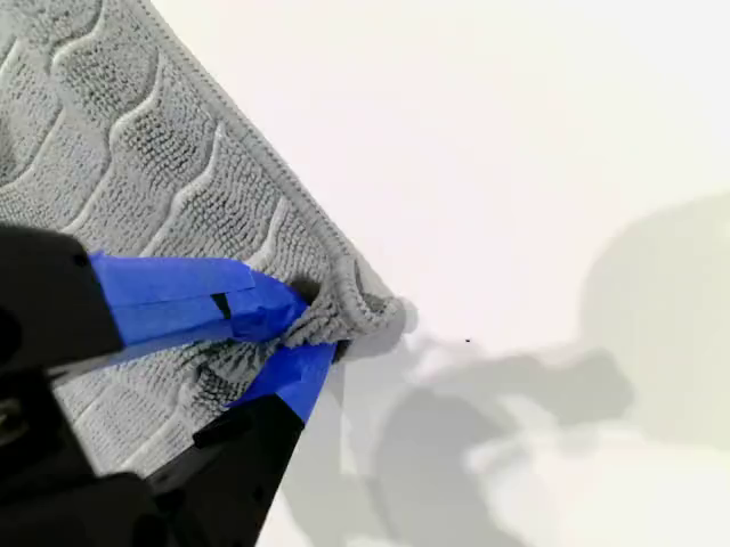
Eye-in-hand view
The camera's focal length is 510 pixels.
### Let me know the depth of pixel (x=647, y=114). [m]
Roughly 0.11 metres

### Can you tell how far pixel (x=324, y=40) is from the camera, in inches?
Roughly 5 inches

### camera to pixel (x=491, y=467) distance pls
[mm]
Roughly 148 millimetres

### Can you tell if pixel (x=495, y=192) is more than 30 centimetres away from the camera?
No

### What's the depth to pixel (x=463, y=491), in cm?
Roughly 15 centimetres

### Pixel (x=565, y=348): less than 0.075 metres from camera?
No

